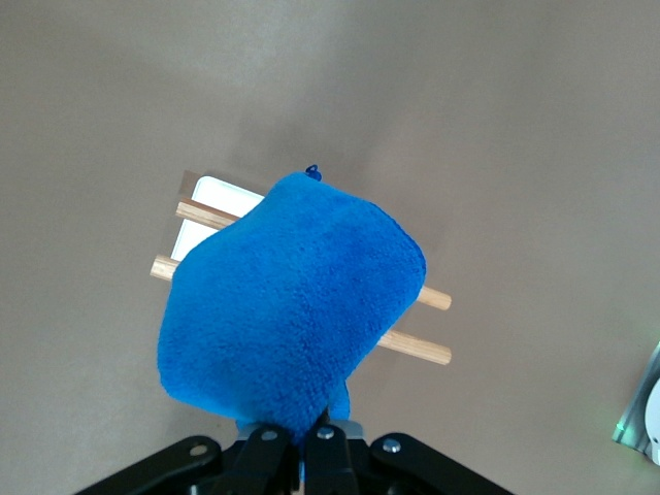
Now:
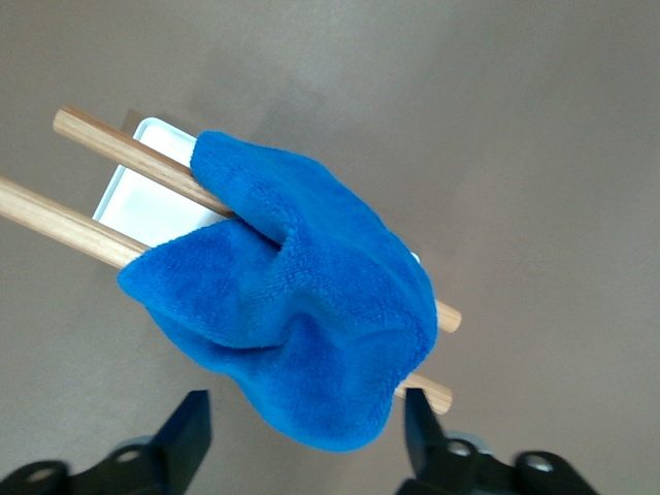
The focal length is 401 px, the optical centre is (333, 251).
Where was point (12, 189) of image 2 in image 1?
[170, 263]
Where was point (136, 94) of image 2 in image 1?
[189, 158]
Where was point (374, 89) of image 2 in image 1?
[367, 130]
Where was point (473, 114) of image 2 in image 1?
[443, 140]
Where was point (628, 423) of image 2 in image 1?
[576, 353]
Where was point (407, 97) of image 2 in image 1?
[393, 133]
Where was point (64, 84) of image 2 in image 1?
[134, 157]
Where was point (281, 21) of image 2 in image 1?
[291, 87]
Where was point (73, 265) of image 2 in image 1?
[158, 294]
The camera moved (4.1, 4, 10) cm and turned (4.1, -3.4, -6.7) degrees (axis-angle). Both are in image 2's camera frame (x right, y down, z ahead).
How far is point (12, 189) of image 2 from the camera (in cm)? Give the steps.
In image 1: (170, 263)
Lens distortion: small
With the camera's turn undone = (170, 263) rotated by (-4.1, 3.4, 6.7) degrees = (195, 274)
Disparity in x = 195 - 12 = 183 px
Pixels from centre = 195 - 333 = -138 px
Depth = (focal length * move right - pixels from centre * move ahead) / disparity = (401 * 4.1 - (-138) * 10) / 183 = (1644.1 - (-1380)) / 183 = 3024.1 / 183 = 16.5 cm
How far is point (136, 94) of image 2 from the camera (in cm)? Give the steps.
In image 1: (189, 158)
Lens distortion: small
With the camera's turn undone = (189, 158) rotated by (-4.1, 3.4, 6.7) degrees = (227, 175)
Disparity in x = 227 - 136 = 91 px
Pixels from centre = 227 - 333 = -106 px
Depth = (focal length * move right - pixels from centre * move ahead) / disparity = (401 * 4.1 - (-106) * 10) / 91 = (1644.1 - (-1060)) / 91 = 2704.1 / 91 = 29.7 cm
